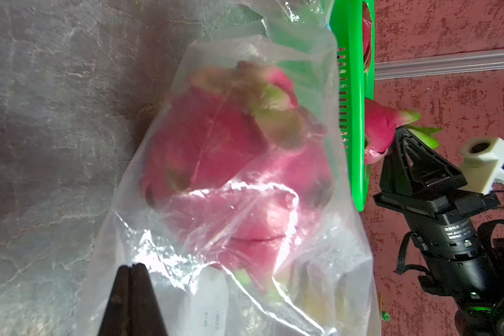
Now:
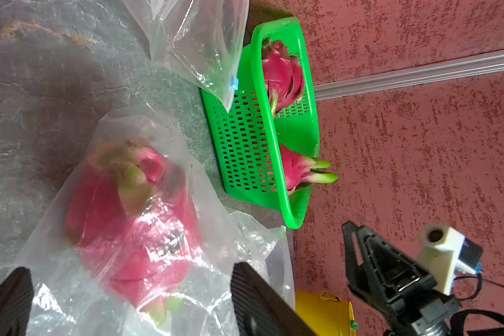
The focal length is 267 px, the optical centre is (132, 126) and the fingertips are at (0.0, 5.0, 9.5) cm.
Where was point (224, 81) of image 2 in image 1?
[319, 27]
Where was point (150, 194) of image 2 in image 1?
[298, 124]
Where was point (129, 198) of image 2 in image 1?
[273, 126]
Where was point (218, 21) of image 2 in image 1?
out of view
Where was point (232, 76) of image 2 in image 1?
[325, 23]
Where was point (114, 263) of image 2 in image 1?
[246, 215]
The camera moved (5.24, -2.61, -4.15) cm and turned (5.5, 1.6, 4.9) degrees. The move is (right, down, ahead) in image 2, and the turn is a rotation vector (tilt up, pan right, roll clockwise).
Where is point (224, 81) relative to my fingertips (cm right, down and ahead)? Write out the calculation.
Same point in image 1: (319, 27)
Lens distortion: small
Without the rotation = (319, 27) rotated by (-5.5, -1.6, -4.9) degrees = (295, 42)
Disparity in x = 295 - 224 = 71 px
Pixels from centre = 295 - 132 = 163 px
Depth = (focal length · move right - pixels from centre · move ahead) / disparity = (267 · 5.24 - 163 · (-4.15)) / 71 = (1399.08 - (-676.45)) / 71 = 2075.53 / 71 = 29.2 cm
Right of the camera ≈ 10.2 cm
Down from the camera ≈ -4.6 cm
Offset = (right, down, depth) - fingertips = (10.2, -4.6, 29.2) - (0.0, 5.0, 9.5) = (10.2, -9.6, 19.7) cm
Between the fingers? no
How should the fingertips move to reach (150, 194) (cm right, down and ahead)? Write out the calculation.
Same point in image 1: (298, 124)
Lens distortion: small
Without the rotation = (298, 124) rotated by (-5.5, -1.6, -4.9) degrees = (288, 136)
Disparity in x = 288 - 150 = 138 px
Pixels from centre = 288 - 132 = 156 px
Depth = (focal length · move right - pixels from centre · move ahead) / disparity = (267 · 5.24 - 156 · (-4.15)) / 138 = (1399.08 - (-647.4)) / 138 = 2046.48 / 138 = 14.8 cm
Right of the camera ≈ 1.0 cm
Down from the camera ≈ 3.6 cm
Offset = (right, down, depth) - fingertips = (1.0, 3.6, 14.8) - (0.0, 5.0, 9.5) = (1.0, -1.4, 5.3) cm
Between the fingers? no
